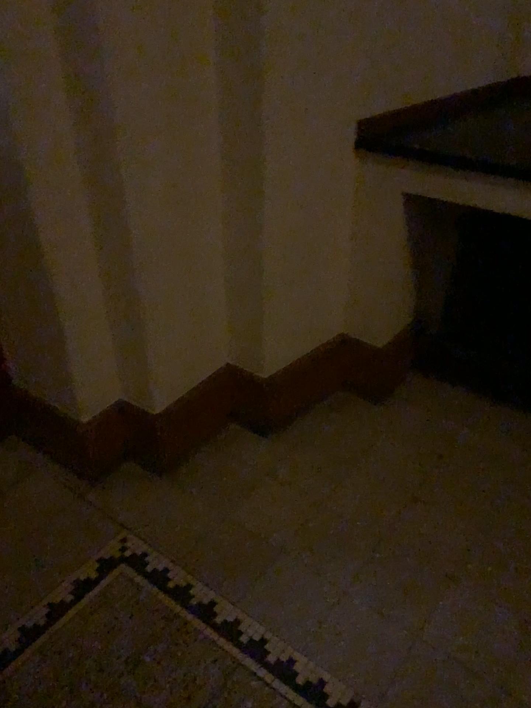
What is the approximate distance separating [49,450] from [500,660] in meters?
1.42

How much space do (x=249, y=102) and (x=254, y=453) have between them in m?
1.07

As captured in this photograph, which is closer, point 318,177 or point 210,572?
point 210,572

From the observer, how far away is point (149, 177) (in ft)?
4.60

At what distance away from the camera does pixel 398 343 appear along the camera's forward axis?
6.93 feet

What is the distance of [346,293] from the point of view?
2039 mm

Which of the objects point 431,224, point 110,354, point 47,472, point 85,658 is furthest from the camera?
point 431,224

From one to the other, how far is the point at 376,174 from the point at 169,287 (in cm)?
71

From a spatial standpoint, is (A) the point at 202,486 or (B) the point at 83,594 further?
(A) the point at 202,486

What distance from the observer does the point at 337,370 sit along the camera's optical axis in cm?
217

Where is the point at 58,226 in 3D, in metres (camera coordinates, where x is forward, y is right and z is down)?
(1.43, -0.50, -0.29)

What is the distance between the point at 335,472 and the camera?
1.85 meters

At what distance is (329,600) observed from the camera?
1.48 metres

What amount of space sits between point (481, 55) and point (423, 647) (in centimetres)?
187

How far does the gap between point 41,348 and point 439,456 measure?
4.24ft

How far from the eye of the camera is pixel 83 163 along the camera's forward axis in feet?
4.66

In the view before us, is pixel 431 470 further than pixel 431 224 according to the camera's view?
No

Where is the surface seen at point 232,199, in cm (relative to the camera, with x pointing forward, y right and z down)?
(166, -9, -42)

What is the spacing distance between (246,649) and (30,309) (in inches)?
43.1

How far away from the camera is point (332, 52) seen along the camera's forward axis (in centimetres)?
152

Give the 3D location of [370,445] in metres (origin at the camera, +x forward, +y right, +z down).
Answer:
(1.95, 0.36, 0.33)

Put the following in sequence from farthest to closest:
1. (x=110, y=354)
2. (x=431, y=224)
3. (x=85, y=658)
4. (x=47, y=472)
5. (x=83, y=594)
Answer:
1. (x=431, y=224)
2. (x=47, y=472)
3. (x=110, y=354)
4. (x=83, y=594)
5. (x=85, y=658)

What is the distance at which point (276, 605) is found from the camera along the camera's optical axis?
1.47m
